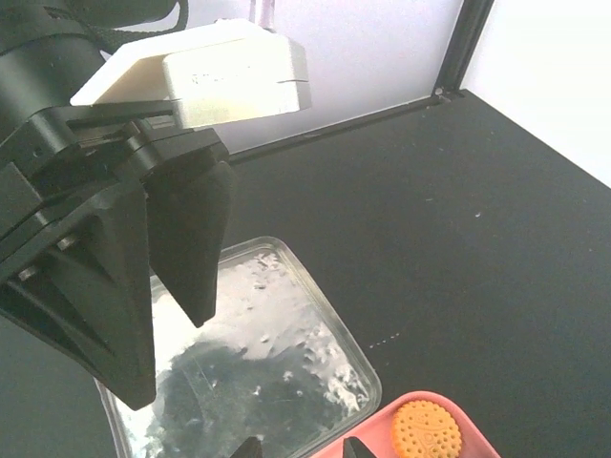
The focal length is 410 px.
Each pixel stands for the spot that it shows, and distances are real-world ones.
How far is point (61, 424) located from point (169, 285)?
0.158 metres

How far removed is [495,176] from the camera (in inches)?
19.65

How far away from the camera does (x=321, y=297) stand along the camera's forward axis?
35.4 centimetres

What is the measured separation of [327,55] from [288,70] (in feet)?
1.473

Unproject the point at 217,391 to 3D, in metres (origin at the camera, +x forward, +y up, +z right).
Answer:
(0.297, -0.118, -0.064)

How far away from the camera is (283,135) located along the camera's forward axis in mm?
588

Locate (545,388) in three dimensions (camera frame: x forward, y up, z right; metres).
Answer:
(0.326, -0.126, 0.188)

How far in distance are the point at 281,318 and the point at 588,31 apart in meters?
0.490

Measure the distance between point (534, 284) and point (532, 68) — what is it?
33.0cm

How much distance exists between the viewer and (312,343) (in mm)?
329

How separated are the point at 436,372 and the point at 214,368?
0.173m

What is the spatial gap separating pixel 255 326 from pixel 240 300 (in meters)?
0.028

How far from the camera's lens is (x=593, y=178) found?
0.514 metres

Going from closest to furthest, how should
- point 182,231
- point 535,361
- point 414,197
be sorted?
1. point 182,231
2. point 535,361
3. point 414,197

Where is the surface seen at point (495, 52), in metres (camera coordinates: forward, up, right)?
(0.600, 0.254, 0.274)

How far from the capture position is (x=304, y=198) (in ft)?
1.451

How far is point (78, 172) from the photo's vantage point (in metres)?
0.132

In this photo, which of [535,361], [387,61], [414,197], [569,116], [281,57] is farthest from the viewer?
[387,61]

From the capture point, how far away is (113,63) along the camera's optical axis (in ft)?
0.429

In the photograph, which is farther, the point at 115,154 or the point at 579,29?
the point at 579,29

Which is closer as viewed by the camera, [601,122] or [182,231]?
[182,231]

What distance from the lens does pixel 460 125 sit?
568 millimetres

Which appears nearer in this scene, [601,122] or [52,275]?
[52,275]
